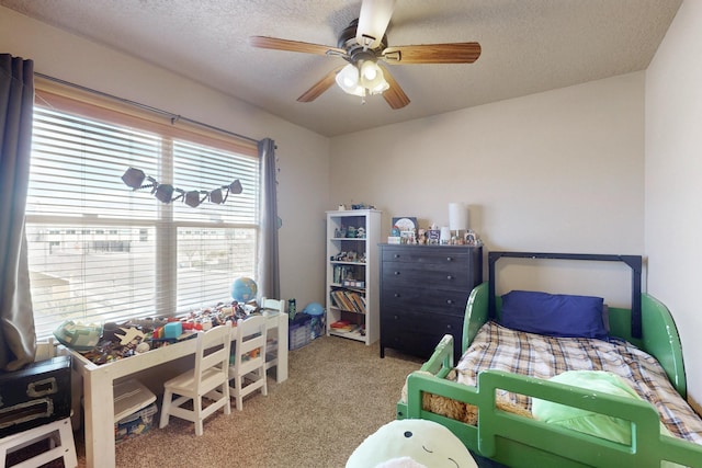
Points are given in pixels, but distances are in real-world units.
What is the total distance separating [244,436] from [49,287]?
147cm

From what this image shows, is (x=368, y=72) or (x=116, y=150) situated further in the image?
(x=116, y=150)

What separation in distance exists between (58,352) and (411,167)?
318 centimetres

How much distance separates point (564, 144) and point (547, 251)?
0.92m

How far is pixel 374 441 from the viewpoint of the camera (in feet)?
2.90

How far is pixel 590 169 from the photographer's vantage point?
95.2 inches

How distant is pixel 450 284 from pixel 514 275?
668mm

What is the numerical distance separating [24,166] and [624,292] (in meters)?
4.04

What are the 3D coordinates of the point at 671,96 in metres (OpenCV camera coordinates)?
(1.85, -0.79, 1.70)

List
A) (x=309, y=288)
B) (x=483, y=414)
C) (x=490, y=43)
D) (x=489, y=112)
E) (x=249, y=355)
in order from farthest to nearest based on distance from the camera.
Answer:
(x=309, y=288) → (x=489, y=112) → (x=249, y=355) → (x=490, y=43) → (x=483, y=414)

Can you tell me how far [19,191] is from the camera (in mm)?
1541

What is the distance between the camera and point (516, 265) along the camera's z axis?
271 cm

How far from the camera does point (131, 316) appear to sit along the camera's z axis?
2.11 m

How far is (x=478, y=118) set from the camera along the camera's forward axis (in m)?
2.87

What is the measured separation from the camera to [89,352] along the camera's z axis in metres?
1.68

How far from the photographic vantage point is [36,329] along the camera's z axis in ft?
5.65

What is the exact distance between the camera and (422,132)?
3195mm

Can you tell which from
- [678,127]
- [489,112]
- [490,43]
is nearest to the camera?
[678,127]

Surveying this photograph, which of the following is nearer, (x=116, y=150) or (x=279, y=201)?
(x=116, y=150)

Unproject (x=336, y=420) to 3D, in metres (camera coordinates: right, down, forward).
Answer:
(-0.10, 1.24, 1.96)

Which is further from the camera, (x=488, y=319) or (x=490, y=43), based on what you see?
(x=488, y=319)

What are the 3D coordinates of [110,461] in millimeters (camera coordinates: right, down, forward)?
(-1232, 1167, 1510)

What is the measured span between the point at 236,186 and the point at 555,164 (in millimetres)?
2780
